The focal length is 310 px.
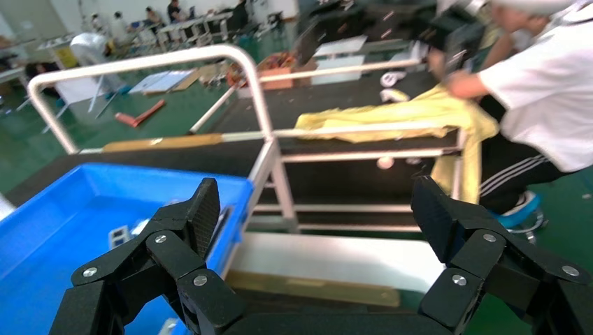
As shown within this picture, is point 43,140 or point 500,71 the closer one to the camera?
point 500,71

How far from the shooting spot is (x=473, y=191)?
3.812ft

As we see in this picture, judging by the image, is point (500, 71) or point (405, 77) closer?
point (500, 71)

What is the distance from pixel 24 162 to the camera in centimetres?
288.8

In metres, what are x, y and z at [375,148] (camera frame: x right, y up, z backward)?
(0.284, 0.084, -1.110)

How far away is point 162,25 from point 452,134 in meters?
6.157

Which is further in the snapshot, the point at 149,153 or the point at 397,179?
the point at 397,179

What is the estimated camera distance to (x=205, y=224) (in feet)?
0.440

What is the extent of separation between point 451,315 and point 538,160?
61.95 inches

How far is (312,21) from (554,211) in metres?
2.005

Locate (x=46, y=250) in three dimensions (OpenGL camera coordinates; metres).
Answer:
(-0.410, -0.129, -0.493)

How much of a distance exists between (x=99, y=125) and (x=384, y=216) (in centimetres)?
322.8

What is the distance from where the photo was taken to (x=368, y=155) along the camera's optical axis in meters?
1.094

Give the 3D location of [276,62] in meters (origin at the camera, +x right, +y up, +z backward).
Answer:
(-0.129, 0.685, -1.907)

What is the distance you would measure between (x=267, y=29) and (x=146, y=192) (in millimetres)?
5992

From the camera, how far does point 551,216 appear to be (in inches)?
63.89

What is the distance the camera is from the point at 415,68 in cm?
170.6

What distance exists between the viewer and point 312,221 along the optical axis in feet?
4.926

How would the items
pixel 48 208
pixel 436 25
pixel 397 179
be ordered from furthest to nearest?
1. pixel 397 179
2. pixel 48 208
3. pixel 436 25

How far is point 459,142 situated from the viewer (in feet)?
3.599

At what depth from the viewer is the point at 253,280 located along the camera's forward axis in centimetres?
66.1

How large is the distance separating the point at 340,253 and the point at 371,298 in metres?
0.148

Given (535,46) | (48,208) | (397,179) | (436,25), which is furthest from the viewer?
(397,179)
